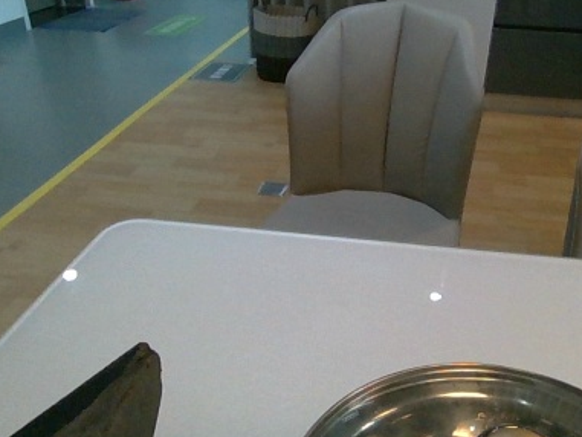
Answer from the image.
**Does point (426,378) or point (501,339) sit farther from the camera? Answer in a sentence.**
Point (501,339) lies farther out.

**How far from point (352,318) is point (501,339)? Tell me briefly.**
0.16 m or so.

**Depth of point (352,318) from the viewer? Tell me briefly.**
Estimated at 0.68 m.

**What's the depth of point (214,434) in this frame? Answer in a sentence.**
Its depth is about 0.54 m.

